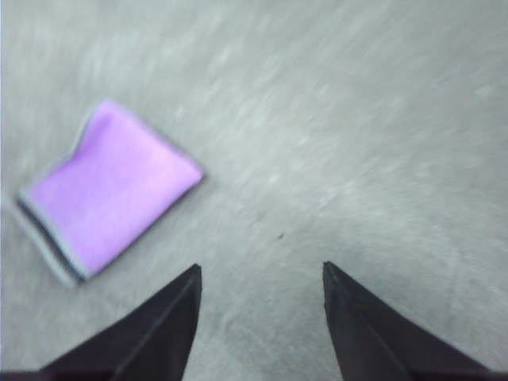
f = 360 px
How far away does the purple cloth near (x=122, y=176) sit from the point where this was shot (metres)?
0.311 m

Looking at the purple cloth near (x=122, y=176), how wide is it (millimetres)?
122 mm

